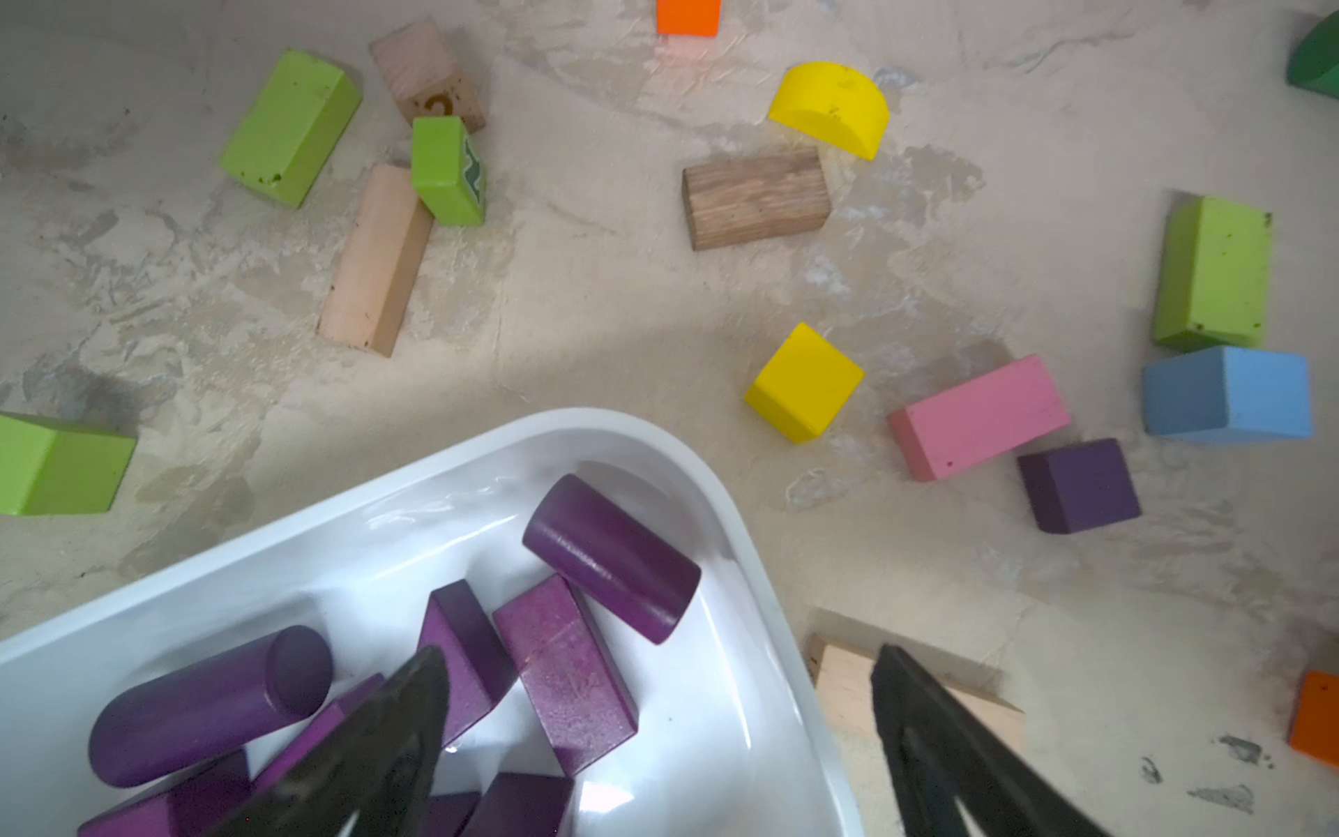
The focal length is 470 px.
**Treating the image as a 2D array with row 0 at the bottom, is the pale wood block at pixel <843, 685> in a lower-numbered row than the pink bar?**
Yes

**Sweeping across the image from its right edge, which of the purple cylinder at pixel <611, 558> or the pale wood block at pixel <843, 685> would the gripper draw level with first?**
The pale wood block

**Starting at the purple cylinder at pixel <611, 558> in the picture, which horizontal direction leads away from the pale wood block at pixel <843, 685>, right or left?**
Left

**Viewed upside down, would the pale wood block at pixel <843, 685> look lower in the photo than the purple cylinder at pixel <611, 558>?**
No

